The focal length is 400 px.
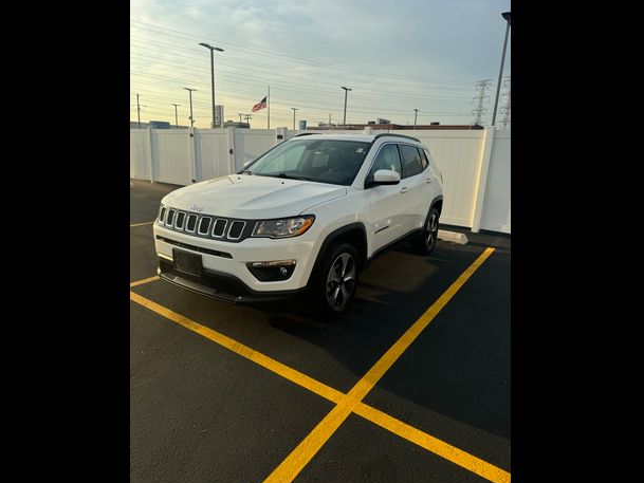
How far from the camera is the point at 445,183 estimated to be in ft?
28.8

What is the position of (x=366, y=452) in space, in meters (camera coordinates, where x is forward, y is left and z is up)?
(2.25, -0.25, -1.21)

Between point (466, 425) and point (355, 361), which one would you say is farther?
point (355, 361)

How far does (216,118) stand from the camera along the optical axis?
2797cm

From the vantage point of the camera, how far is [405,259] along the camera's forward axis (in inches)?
239

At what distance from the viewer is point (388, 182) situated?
4.10 meters

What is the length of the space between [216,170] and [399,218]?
394 inches

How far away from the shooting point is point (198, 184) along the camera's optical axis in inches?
167

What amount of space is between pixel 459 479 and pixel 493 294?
3154 mm

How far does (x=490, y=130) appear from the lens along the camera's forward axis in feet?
26.0

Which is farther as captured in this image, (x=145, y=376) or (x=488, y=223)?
(x=488, y=223)

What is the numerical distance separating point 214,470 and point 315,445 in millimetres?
574

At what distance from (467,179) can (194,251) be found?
263 inches

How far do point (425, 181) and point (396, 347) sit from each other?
2.97m

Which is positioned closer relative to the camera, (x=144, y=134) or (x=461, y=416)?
(x=461, y=416)

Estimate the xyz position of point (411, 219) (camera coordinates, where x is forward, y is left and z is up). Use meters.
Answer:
(5.26, -1.19, 0.30)

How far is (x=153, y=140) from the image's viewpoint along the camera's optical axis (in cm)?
1586

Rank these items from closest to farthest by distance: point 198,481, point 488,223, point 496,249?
point 198,481
point 496,249
point 488,223

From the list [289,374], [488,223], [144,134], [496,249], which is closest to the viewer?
[289,374]

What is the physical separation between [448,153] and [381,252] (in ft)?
16.6

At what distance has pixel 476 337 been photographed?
370 cm

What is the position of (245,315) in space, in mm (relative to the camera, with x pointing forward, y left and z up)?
(3902, 752, -731)

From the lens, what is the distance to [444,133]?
861cm
